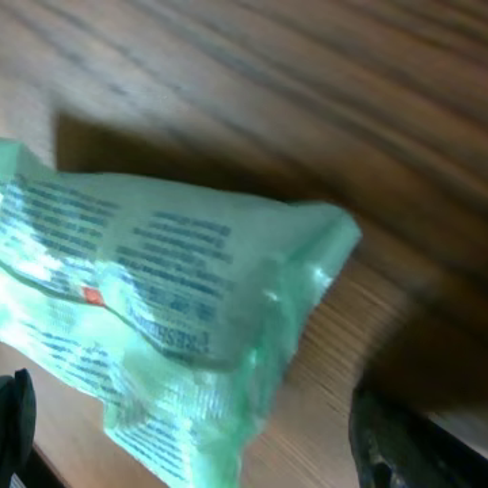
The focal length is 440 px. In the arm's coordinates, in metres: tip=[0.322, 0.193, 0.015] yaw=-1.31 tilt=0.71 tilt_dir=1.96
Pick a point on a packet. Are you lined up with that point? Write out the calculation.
Packet: at (157, 278)
Spot straight below the gripper: (184, 404)
Offset right in the image ≈ -0.010 m
Offset up in the image ≈ 0.027 m
Image right, in the arm's axes = (cos(yaw), sin(yaw)) = (cos(-1.31), sin(-1.31)) = (0.258, -0.966)
Image up, in the arm's axes = (-sin(yaw), cos(yaw)) = (0.966, 0.258)
Move = offset right * image right + offset up * image up = -0.010 * (0.258, -0.966) + 0.027 * (0.966, 0.258) = (0.024, 0.017) m
Target = tip + move = (0.322, 0.193) + (0.024, 0.017) = (0.346, 0.210) m
Distance to move = sqrt(0.024^2 + 0.017^2) = 0.029 m
Lined up (within 0.02 m)? 0.029 >= 0.02, so no
